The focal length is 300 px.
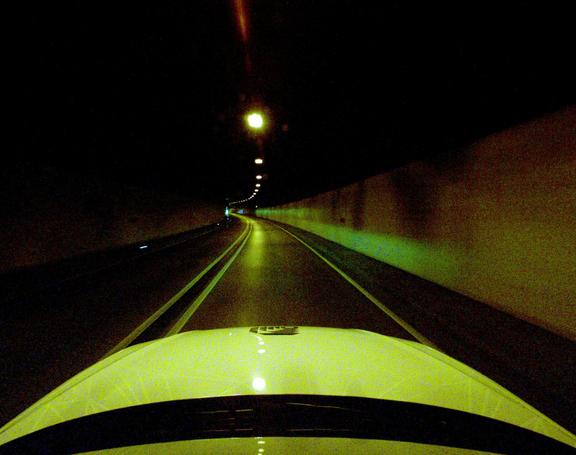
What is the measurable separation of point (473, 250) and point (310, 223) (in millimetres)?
17486

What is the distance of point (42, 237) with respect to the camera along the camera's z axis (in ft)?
25.8

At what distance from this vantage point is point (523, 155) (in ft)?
13.7

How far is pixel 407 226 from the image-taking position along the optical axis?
7494mm

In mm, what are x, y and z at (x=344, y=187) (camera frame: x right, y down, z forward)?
(2507, -1754, 13475)

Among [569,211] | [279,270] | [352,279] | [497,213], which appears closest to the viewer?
[569,211]

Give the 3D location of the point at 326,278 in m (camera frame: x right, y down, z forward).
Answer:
(0.90, 1.18, 7.13)

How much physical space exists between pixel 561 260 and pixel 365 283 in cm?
348

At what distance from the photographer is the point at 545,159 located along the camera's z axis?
3.83 m

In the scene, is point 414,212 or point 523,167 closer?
point 523,167

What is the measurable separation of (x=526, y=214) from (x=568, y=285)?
3.18ft

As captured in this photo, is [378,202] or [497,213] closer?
[497,213]

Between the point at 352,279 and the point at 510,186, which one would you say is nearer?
the point at 510,186

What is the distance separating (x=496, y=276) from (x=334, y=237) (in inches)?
418

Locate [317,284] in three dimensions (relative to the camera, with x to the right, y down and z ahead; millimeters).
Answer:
(623, 1215, 6584)

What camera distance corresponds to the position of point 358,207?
11413 millimetres

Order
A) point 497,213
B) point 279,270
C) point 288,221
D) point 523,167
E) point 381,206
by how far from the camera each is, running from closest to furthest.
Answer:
1. point 523,167
2. point 497,213
3. point 279,270
4. point 381,206
5. point 288,221

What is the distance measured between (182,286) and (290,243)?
9.18 m

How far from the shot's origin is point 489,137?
477 cm

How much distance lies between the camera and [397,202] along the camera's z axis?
26.4 feet

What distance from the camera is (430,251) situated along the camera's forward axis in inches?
255

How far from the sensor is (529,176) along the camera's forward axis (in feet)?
13.4

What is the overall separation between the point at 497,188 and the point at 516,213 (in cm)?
51
